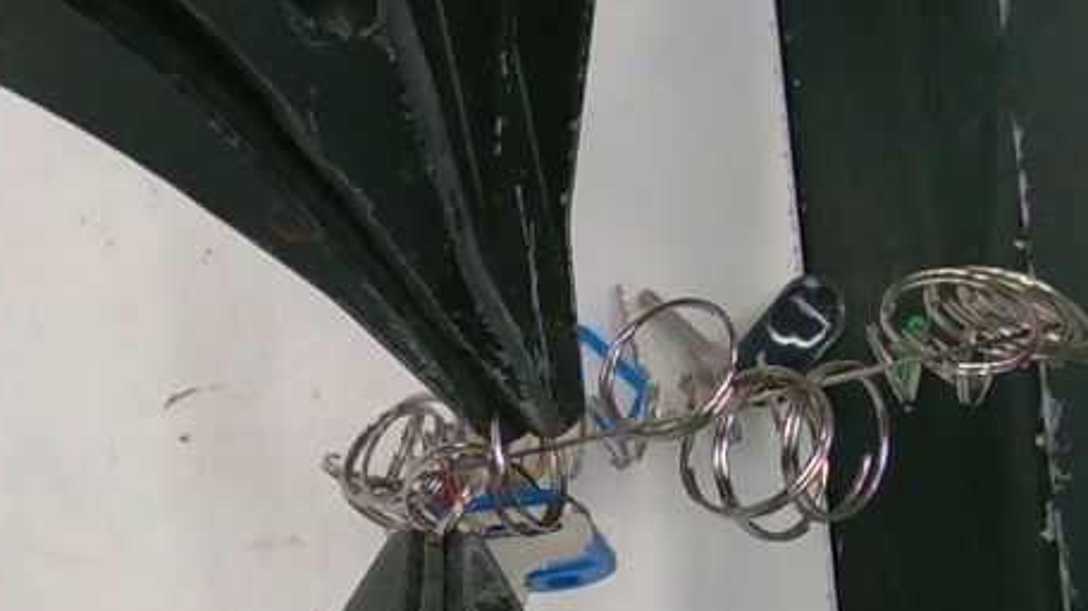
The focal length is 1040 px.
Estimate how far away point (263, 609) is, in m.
0.393
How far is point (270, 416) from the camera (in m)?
0.388
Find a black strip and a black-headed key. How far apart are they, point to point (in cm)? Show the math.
Black strip: pixel (984, 84), depth ≈ 29.6 cm
Black-headed key: pixel (800, 321), depth ≈ 31.6 cm
Gap across the image ≈ 8.1 cm
Depth gap = 31.6 - 29.6 = 2.0 cm
Straight-line distance = sqrt(gap across the image^2 + depth gap^2) = sqrt(8.1^2 + 2.0^2) = 8.3 cm
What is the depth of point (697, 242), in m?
0.328
